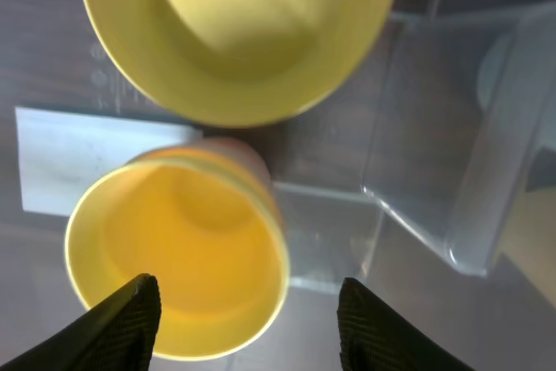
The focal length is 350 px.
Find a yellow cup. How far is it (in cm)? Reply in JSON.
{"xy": [237, 55], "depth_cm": 16.8}
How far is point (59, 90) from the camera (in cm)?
21.2
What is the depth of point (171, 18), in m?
0.16
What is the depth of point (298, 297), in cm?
24.1
